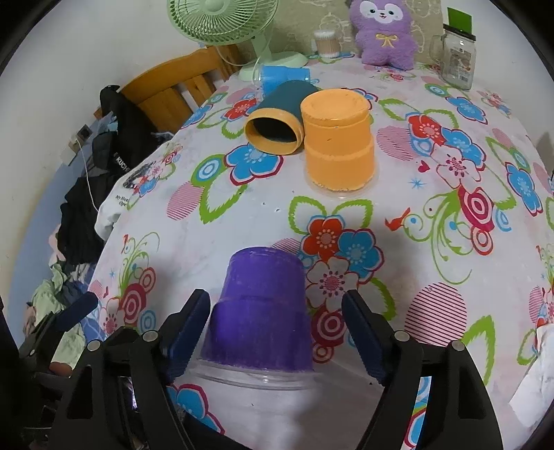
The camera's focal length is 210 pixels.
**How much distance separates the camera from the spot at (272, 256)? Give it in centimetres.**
Estimated at 12.6 centimetres.

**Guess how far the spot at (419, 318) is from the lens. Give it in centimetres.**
Maybe 12.2 centimetres.

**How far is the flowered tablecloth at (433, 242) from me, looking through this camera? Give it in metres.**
I'd estimate 0.142 metres.

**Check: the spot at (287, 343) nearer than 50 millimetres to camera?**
no

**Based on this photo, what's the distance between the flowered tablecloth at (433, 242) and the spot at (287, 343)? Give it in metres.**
It comes to 0.142 metres.

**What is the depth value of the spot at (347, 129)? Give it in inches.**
Close to 5.1 inches.

